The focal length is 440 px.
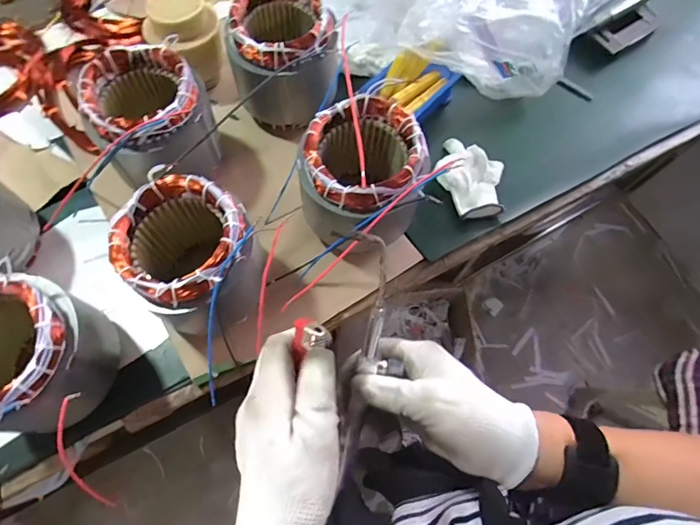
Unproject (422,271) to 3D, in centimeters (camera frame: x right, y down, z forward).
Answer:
(10.1, 1.4, 62.6)

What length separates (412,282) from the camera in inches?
24.73

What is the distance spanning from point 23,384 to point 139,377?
176 millimetres

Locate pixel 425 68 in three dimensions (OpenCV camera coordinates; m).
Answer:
(0.119, -0.310, 0.715)

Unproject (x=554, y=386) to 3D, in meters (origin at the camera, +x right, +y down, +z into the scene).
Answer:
(0.627, 0.385, 1.406)

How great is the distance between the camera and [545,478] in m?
0.285

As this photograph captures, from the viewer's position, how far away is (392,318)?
1.236 m

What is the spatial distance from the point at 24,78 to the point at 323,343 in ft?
2.569

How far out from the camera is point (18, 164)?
64.9 cm

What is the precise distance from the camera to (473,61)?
2.236 ft

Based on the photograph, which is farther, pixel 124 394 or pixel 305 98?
pixel 305 98

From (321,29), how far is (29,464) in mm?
663

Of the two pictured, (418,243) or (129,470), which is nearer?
(418,243)

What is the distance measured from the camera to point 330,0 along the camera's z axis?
77.1 cm

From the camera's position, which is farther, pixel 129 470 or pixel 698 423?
pixel 129 470

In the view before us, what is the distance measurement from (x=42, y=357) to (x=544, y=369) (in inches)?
57.06

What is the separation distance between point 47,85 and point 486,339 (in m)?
1.343

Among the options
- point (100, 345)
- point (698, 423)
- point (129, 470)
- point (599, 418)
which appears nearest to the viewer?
point (100, 345)

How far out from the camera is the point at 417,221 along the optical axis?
25.08 inches

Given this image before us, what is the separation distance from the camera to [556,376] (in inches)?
57.45

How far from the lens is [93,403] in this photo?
51.9cm

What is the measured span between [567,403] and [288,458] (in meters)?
1.397

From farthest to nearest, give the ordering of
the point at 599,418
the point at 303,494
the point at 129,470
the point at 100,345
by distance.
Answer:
the point at 599,418 > the point at 129,470 > the point at 100,345 > the point at 303,494
